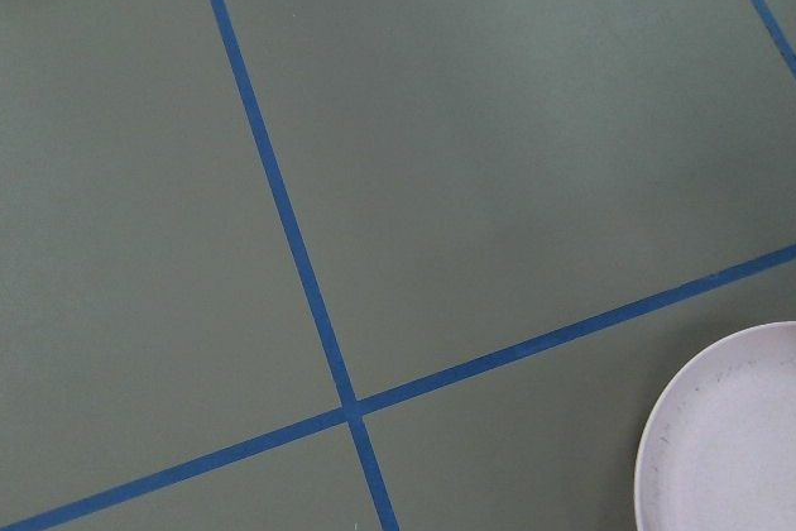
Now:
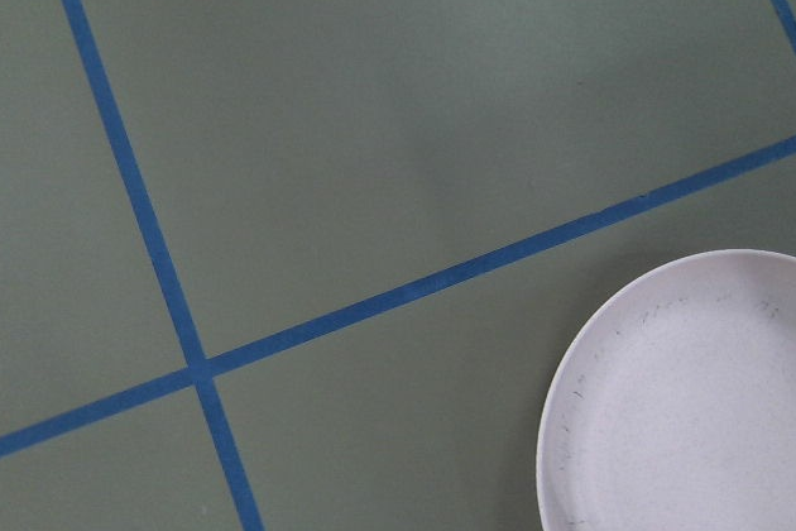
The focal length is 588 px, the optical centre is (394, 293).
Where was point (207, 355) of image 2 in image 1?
[358, 398]
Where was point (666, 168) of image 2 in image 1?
[732, 252]
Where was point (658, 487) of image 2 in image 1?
[737, 523]
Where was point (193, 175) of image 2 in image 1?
[348, 254]
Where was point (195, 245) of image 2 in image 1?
[349, 310]
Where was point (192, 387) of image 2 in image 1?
[346, 423]
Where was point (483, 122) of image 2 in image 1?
[578, 213]
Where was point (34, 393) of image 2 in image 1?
[222, 425]
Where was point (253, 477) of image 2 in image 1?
[394, 500]
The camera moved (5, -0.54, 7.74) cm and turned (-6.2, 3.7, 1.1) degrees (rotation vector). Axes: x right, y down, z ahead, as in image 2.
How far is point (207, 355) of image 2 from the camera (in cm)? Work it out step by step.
Same point in image 1: (358, 398)
Lens distortion: small
Without the rotation = (358, 398) rotated by (6.2, -3.7, -1.1) degrees = (322, 335)
Disparity in x = 322 - 207 = 115 px
Pixels from centre = 322 - 394 = -72 px
Depth = (focal length × move right - pixels from centre × move ahead) / disparity = (588 × 5 - (-72) × 7.74) / 115 = (2940 - (-557.28)) / 115 = 3497.28 / 115 = 30.4 cm
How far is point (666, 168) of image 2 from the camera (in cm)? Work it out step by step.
Same point in image 1: (732, 252)
Lens distortion: small
Without the rotation = (732, 252) rotated by (6.2, -3.7, -1.1) degrees = (686, 184)
Disparity in x = 686 - 666 = 20 px
Pixels from centre = 686 - 394 = 292 px
Depth = (focal length × move right - pixels from centre × move ahead) / disparity = (588 × 5 - 292 × 7.74) / 20 = (2940 - 2260.08) / 20 = 679.92 / 20 = 34.0 cm
